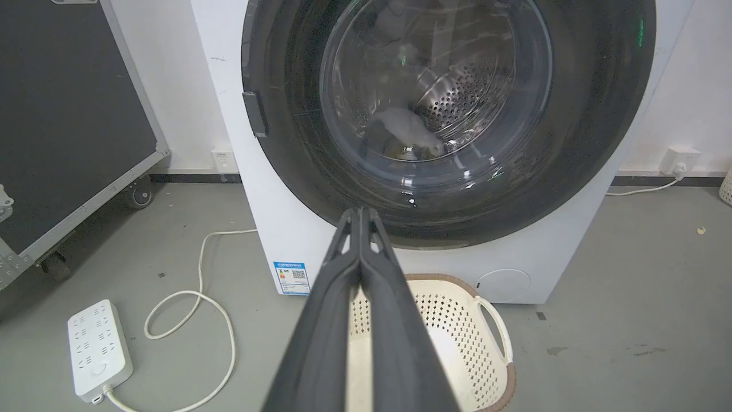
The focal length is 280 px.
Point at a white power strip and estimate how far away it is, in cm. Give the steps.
Position in the image: (100, 355)
Edges: (71, 360), (126, 344)
Apparent size = √((126 − 71)² + (360 − 344)²) = 57 px
Actual size ≈ 11.2 cm
Distance = focal length × actual size / apparent size = 280 × 11.2 / 57 = 55.0 cm
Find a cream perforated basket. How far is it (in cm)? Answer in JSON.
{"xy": [478, 368], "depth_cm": 48.1}
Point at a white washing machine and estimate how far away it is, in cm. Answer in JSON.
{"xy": [443, 112], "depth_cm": 42.1}
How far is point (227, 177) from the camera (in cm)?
115.6
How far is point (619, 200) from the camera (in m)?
0.94
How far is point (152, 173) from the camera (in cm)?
115.9
